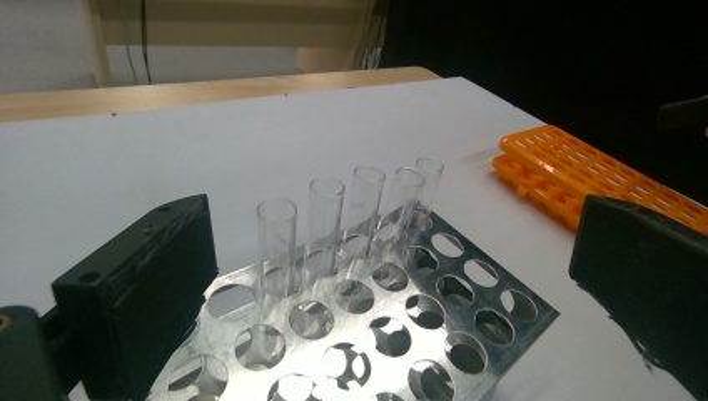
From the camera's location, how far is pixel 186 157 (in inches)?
13.17

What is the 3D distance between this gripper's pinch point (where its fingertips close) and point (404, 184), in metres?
0.068

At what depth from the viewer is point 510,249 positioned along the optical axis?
0.335 metres

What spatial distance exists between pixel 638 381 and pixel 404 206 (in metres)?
0.223

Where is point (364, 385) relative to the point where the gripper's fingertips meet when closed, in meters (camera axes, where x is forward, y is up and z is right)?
(0.022, -0.067, -0.006)

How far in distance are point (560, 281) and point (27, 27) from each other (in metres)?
2.859

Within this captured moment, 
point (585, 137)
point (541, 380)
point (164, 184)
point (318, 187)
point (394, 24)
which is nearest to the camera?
point (318, 187)

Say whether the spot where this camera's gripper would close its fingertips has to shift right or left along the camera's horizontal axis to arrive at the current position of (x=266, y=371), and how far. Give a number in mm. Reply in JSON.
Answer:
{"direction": "left", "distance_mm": 42}

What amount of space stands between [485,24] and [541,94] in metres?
0.349

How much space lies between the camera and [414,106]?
0.551 metres

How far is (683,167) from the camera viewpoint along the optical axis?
0.918 m

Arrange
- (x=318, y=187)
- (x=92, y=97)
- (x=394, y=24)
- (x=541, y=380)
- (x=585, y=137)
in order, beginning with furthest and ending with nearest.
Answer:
(x=394, y=24) → (x=585, y=137) → (x=92, y=97) → (x=541, y=380) → (x=318, y=187)

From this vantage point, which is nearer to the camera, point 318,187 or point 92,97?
point 318,187

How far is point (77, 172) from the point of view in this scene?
0.288 meters

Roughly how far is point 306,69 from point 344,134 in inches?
80.69

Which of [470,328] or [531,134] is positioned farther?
[531,134]

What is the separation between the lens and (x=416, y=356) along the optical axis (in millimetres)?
147

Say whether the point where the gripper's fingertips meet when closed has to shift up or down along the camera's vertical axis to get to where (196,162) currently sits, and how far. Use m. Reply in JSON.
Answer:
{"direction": "up", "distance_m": 0.036}

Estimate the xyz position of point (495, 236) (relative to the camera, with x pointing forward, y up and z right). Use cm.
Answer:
(34.5, -3.4, 13.4)

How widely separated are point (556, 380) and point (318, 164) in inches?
10.58

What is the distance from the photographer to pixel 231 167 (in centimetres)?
33.8

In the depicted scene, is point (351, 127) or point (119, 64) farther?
point (119, 64)

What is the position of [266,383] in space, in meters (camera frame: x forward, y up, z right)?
(0.128, -0.065, -0.031)

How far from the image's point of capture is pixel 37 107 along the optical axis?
14.75 inches

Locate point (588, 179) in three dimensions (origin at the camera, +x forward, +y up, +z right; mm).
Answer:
(371, 22, 241)

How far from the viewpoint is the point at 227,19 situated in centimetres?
148.9

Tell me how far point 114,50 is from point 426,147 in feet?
4.691
